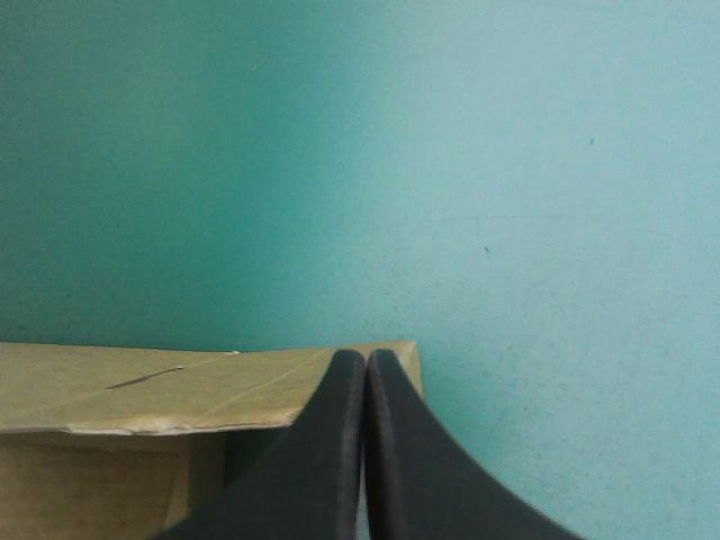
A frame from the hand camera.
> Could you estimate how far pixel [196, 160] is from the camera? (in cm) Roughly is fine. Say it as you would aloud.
thirty-six centimetres
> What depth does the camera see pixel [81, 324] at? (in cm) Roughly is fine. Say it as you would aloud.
thirty-four centimetres
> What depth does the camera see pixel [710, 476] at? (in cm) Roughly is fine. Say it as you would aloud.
twenty-eight centimetres
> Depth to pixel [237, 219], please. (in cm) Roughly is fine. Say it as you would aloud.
thirty-four centimetres
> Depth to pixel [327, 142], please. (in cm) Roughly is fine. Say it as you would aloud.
thirty-five centimetres
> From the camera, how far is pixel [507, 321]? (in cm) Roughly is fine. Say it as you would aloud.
thirty-one centimetres
